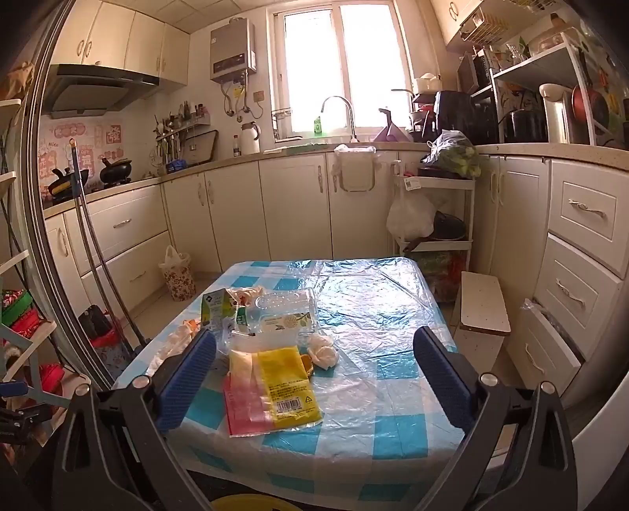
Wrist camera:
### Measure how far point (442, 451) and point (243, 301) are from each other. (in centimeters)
39.5

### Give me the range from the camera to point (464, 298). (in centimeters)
67.9

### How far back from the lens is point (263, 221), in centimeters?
133.4

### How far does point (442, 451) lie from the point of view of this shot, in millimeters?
156

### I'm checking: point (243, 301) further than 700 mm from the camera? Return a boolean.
False

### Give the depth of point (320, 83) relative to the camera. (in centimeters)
144.6

